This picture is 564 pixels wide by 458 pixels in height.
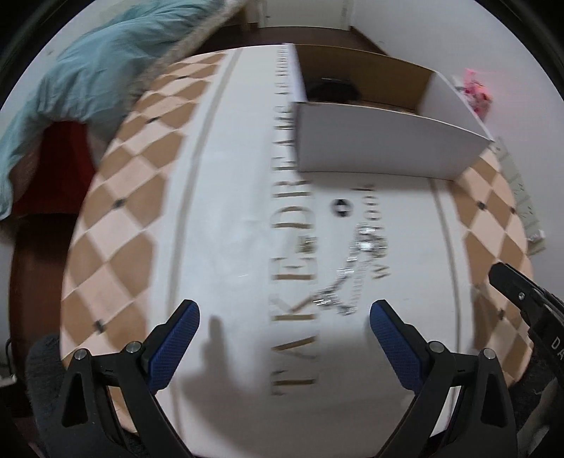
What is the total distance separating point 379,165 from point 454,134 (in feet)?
0.241

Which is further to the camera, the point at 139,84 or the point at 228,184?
the point at 139,84

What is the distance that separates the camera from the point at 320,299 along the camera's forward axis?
0.138m

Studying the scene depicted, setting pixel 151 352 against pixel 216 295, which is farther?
pixel 216 295

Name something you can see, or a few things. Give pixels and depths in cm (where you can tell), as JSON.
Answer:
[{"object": "blue quilt", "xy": [88, 67]}, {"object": "silver chain bracelet", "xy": [353, 271]}, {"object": "open white cardboard box", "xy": [381, 141], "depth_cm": 13.4}]

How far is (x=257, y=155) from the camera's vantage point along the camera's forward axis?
17.9 centimetres

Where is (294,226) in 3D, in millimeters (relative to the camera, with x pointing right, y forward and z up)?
(8, 156, 10)

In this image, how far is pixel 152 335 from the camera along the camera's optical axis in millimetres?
72

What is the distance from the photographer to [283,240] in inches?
5.99

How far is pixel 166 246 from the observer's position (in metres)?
0.151

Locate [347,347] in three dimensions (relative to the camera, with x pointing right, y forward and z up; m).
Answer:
(0.042, 0.126, -0.072)

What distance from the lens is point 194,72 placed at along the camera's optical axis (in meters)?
0.252

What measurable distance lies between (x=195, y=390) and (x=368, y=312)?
13.3 cm

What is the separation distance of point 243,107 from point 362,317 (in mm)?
234

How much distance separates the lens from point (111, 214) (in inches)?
6.38

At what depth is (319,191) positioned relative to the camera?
0.543ft

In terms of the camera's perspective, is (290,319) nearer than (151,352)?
No
